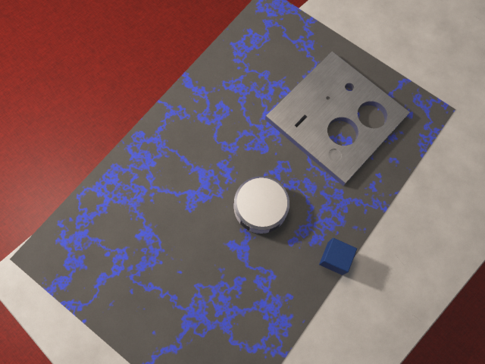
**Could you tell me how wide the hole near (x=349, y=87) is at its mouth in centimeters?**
1.6 cm

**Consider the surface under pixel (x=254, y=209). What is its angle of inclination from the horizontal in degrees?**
0°

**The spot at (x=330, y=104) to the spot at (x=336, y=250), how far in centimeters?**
25.3 cm

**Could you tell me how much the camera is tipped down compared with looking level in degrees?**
72°

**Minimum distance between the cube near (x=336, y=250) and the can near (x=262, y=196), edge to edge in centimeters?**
7.5 cm

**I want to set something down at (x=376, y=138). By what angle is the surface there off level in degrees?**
0°

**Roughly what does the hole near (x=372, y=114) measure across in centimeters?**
5.1 cm

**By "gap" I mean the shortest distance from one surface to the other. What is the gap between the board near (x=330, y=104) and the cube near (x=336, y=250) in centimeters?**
9.7 cm

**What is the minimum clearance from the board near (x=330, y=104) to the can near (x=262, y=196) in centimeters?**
7.7 cm

